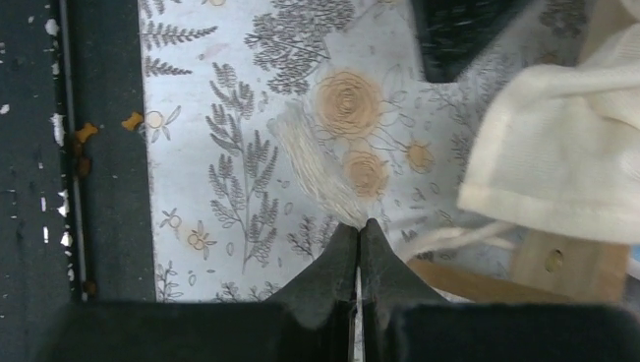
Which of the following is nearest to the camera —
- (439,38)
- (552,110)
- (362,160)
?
(439,38)

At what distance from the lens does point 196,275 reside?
0.731 ft

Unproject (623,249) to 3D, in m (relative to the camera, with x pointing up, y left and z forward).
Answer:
(-0.025, -0.110, 0.144)

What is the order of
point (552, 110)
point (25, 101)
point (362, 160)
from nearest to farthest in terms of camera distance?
point (552, 110)
point (25, 101)
point (362, 160)

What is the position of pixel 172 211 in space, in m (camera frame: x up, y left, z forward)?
(-0.015, 0.073, 0.221)

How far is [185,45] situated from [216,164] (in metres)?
0.064

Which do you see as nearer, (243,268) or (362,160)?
(243,268)

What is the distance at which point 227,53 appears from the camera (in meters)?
0.233

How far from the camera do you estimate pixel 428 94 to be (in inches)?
10.41

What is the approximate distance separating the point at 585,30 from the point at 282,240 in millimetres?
278

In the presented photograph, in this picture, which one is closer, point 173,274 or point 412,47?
point 173,274

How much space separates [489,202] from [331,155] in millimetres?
99

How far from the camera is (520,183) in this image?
16.6 centimetres

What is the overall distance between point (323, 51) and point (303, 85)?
24mm

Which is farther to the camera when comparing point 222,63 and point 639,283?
point 222,63

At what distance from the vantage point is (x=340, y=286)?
8.5 cm

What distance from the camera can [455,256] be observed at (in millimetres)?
264

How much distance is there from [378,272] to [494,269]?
210mm

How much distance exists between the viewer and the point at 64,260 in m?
0.207

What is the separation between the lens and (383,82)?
0.257 m

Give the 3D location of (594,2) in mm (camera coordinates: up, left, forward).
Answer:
(140, -215, 309)

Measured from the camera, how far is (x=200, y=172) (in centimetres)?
22.6

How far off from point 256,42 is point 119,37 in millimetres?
67
